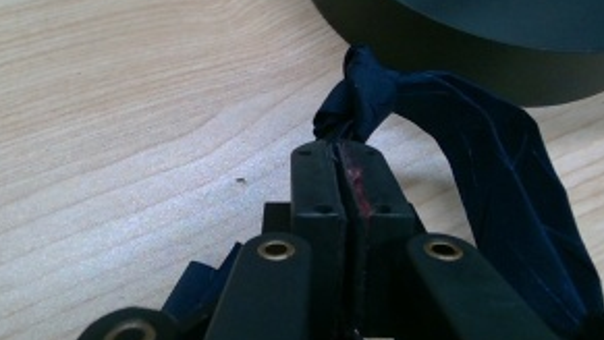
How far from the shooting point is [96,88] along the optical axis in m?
0.149

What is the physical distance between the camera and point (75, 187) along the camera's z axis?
0.135 m

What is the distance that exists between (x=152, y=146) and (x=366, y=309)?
0.090 m

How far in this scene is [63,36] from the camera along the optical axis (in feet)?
0.516

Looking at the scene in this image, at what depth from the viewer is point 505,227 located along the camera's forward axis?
109mm

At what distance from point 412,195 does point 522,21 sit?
8.5 cm

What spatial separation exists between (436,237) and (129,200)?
0.095 m

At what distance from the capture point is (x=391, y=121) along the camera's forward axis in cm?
14.6

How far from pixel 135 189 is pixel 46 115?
0.042 metres

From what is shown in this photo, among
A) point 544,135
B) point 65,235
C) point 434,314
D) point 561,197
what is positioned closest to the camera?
point 434,314

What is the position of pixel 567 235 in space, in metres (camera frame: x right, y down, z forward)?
(0.061, 0.015, 0.105)

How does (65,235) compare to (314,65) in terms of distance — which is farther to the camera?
(314,65)

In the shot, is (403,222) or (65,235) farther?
(65,235)

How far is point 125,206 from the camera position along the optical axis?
13.3cm

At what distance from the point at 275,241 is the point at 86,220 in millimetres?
82

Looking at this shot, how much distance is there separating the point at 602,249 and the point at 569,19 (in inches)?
3.41

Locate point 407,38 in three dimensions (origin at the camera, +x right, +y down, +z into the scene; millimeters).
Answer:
(33, -41, 139)

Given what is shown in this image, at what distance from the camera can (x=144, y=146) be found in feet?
0.465

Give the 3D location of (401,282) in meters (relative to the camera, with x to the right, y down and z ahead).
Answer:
(0.016, 0.018, 0.075)

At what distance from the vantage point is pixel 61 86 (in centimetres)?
14.9

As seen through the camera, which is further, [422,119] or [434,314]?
[422,119]

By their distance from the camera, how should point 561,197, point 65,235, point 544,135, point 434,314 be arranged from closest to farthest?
1. point 434,314
2. point 561,197
3. point 65,235
4. point 544,135

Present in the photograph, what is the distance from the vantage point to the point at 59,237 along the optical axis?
0.422 ft
